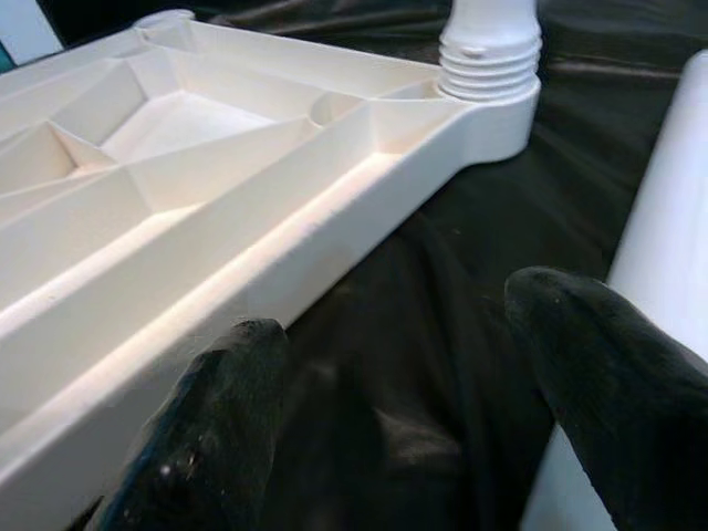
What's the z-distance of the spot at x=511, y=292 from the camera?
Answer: approx. 103 mm
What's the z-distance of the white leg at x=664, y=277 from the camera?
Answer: approx. 143 mm
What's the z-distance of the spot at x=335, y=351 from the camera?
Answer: approx. 159 mm
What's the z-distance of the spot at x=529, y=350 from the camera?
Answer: approx. 96 mm
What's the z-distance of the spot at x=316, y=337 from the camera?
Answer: approx. 164 mm
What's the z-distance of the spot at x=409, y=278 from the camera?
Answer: approx. 178 mm
